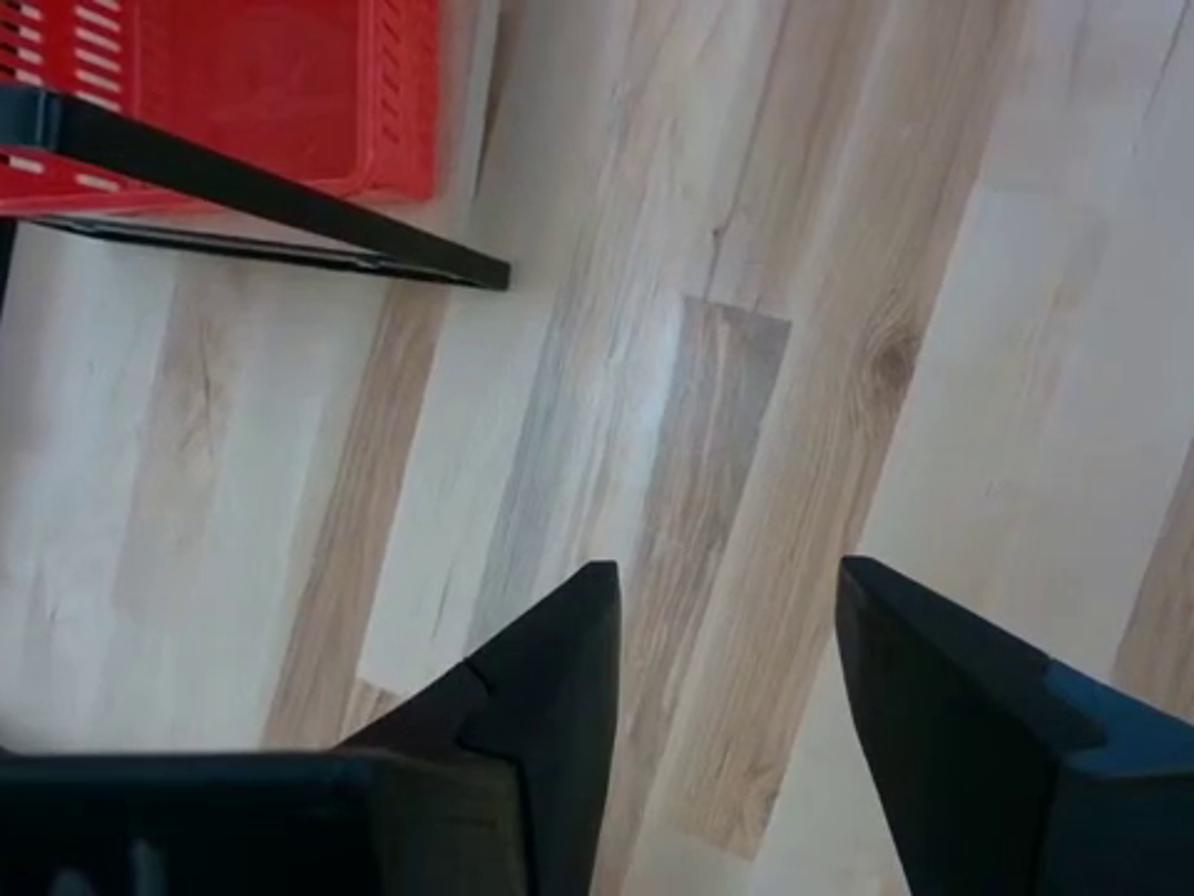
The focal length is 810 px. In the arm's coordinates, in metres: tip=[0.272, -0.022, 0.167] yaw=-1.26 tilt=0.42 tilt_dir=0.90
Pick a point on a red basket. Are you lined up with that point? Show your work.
Red basket: pixel (292, 83)
Spot straight below the gripper: (807, 511)
Gap right in the image ≈ -0.196 m
Gap up in the image ≈ 0.165 m
Image right, in the arm's axes = (cos(yaw), sin(yaw)) = (cos(-1.26), sin(-1.26)) = (0.306, -0.952)
Image up, in the arm's axes = (-sin(yaw), cos(yaw)) = (0.952, 0.306)
Move = gap right × image right + gap up × image up = -0.196 × (0.306, -0.952) + 0.165 × (0.952, 0.306) = (0.097, 0.237) m
Target = tip + move = (0.272, -0.022) + (0.097, 0.237) = (0.369, 0.215) m
Length of the move = √(0.097² + 0.237²) = 0.256 m
Lined up (within 0.02 m)? 0.256 ≥ 0.02, so no
